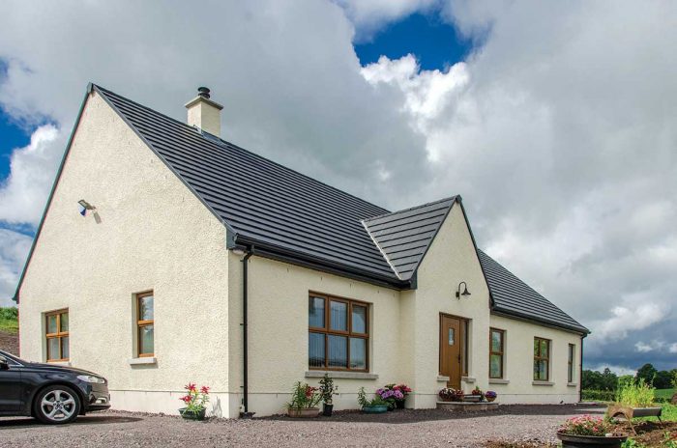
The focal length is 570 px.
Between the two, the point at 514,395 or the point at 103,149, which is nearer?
the point at 103,149

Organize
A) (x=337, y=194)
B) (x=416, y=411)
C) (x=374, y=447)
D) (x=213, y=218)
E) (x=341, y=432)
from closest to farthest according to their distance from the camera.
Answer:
(x=374, y=447) → (x=341, y=432) → (x=213, y=218) → (x=416, y=411) → (x=337, y=194)

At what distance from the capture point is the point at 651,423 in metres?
11.1

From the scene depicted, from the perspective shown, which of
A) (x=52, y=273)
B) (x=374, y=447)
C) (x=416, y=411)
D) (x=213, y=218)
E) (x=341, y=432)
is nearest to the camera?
(x=374, y=447)

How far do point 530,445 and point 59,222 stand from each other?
551 inches

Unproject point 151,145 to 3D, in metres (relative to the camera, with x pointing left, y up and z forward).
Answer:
(4.42, 1.86, 13.38)

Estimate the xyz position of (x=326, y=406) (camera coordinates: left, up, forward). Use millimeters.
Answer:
(259, -3902, 12117)

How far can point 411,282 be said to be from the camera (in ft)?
48.4

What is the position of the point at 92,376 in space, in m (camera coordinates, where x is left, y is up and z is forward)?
(4.57, -2.83, 10.51)

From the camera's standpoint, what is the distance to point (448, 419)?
12203 mm

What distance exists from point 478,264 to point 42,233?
1344 centimetres

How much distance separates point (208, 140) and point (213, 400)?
28.0 ft

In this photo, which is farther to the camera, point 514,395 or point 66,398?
point 514,395

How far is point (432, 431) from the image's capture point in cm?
981

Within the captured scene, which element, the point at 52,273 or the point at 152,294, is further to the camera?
the point at 52,273

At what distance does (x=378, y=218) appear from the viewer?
1819 cm

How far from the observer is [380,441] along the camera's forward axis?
8.38m

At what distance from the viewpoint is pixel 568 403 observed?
78.0ft

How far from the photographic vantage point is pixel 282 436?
8562 millimetres

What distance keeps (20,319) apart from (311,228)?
990 cm

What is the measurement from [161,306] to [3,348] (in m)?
13.8

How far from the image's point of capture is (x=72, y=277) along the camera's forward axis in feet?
50.5

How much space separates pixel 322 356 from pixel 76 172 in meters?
8.88
